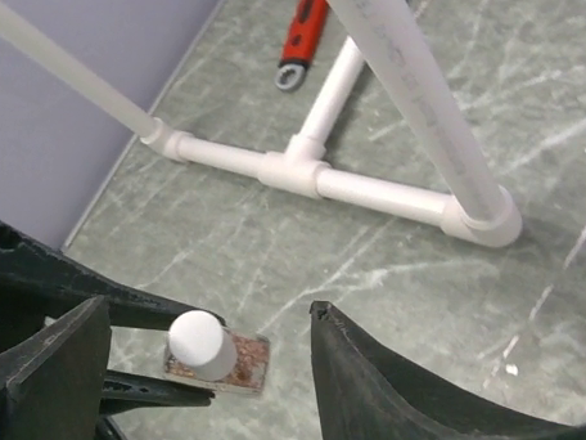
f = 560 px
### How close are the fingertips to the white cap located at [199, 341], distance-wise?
0.010 meters.

